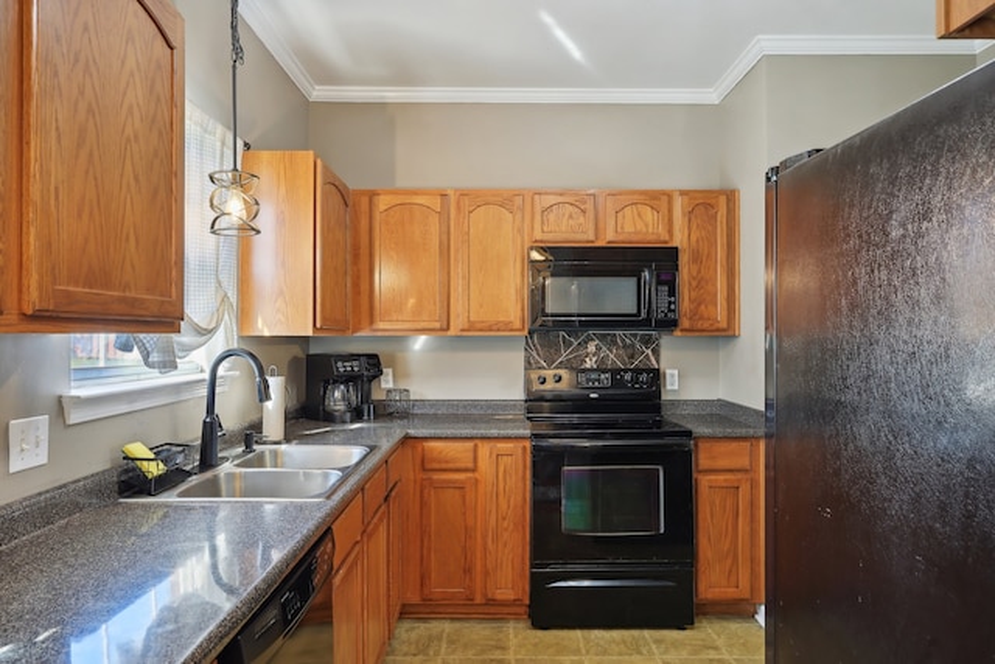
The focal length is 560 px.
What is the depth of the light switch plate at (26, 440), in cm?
125.9
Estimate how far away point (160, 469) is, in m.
1.538
